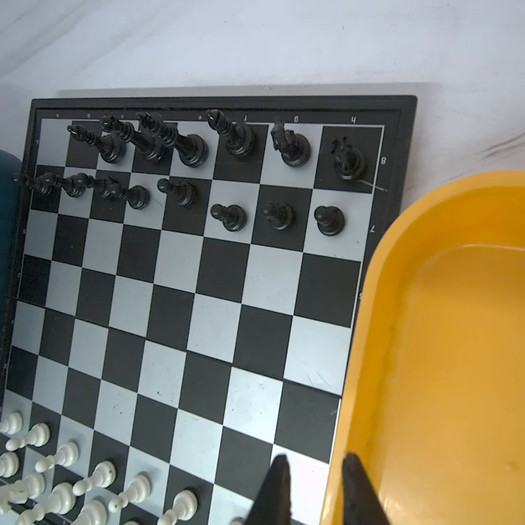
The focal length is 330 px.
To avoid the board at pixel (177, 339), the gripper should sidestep right.
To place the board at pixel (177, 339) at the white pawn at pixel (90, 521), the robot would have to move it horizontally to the left in the image.
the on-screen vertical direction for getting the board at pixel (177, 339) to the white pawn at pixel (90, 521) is down
